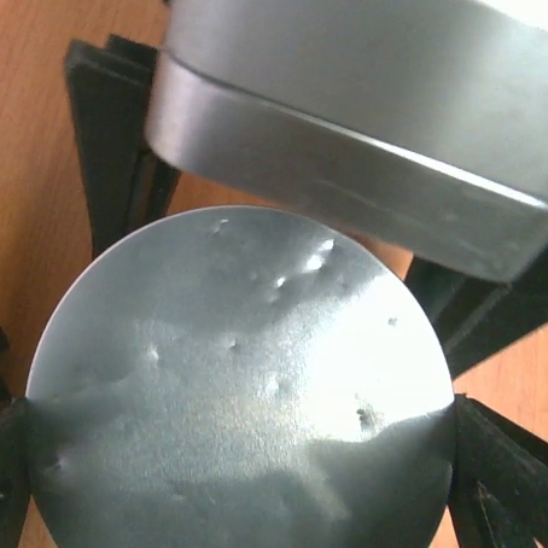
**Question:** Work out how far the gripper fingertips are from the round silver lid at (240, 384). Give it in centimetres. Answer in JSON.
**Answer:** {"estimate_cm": 1.2}

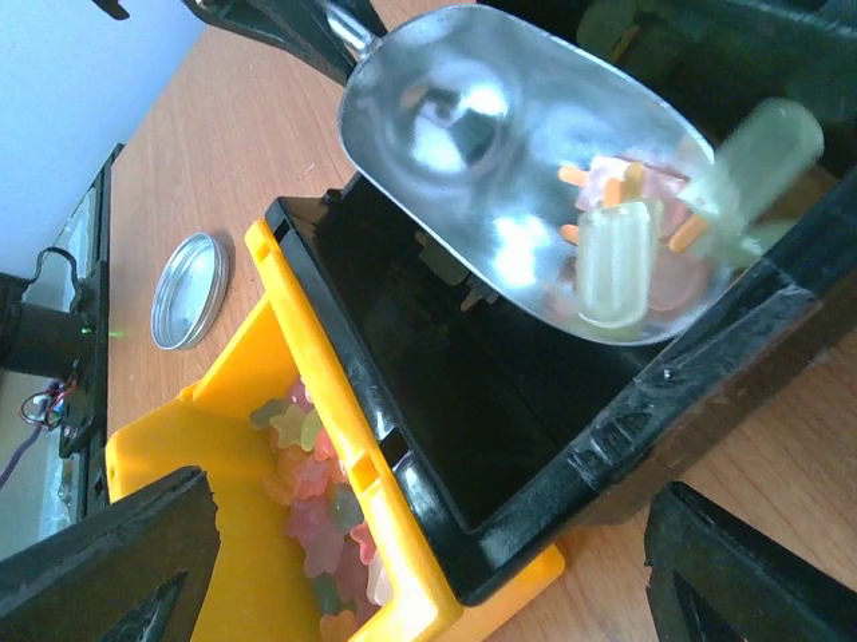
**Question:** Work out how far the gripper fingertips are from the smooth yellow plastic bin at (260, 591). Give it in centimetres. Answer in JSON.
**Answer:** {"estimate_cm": 14.0}

